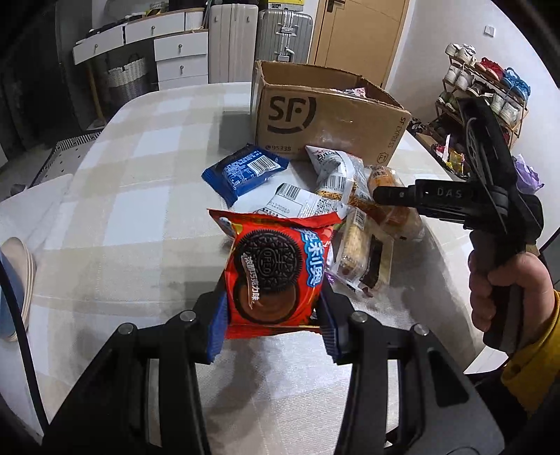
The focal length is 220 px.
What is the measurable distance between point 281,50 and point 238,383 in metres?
1.606

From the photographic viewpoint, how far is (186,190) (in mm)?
238

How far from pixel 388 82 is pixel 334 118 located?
2.597m

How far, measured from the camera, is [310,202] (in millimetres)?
183

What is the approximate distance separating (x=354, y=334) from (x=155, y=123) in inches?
17.46

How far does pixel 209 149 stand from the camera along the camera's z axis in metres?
0.292

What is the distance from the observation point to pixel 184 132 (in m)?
0.321

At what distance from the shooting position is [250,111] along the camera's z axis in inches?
14.62

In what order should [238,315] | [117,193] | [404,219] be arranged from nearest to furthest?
[238,315] < [404,219] < [117,193]

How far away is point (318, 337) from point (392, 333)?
10.0 centimetres

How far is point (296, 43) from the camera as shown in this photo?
1.083 metres

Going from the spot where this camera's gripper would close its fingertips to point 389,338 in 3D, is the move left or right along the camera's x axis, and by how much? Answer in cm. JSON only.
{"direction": "right", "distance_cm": 4.6}

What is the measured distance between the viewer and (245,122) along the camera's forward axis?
352 mm

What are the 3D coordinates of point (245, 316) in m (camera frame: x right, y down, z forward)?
(-0.015, 0.048, 0.097)

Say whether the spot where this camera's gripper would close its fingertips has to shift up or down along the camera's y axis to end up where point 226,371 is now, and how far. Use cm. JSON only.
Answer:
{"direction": "down", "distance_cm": 8.1}

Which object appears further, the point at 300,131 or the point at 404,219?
the point at 300,131

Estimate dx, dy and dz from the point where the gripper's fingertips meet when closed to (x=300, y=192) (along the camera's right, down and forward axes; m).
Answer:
(0.023, -0.059, 0.058)

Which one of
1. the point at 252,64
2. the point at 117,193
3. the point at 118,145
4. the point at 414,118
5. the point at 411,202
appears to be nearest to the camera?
the point at 411,202

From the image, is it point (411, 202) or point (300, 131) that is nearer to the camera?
point (411, 202)

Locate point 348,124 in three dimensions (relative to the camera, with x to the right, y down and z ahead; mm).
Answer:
(92, -121, 242)

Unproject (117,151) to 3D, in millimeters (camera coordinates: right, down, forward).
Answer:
(-271, -118, 282)

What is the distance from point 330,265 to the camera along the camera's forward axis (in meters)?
0.172

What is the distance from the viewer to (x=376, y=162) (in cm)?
29.5

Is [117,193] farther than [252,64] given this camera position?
No

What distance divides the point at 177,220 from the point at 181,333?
16.7cm

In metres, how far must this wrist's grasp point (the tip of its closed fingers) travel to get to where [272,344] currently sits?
0.066

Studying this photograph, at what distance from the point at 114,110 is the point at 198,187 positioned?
182.0 centimetres
